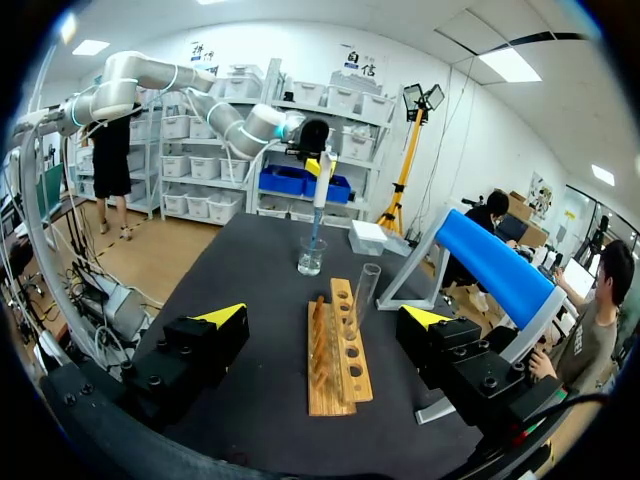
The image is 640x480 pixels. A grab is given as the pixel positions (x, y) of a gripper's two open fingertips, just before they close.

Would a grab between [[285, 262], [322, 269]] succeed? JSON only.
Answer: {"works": false, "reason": "misses"}

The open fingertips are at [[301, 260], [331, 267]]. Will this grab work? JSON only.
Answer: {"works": false, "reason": "slips"}

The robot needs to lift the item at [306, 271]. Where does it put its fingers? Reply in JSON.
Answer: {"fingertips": [[296, 255], [325, 262]]}

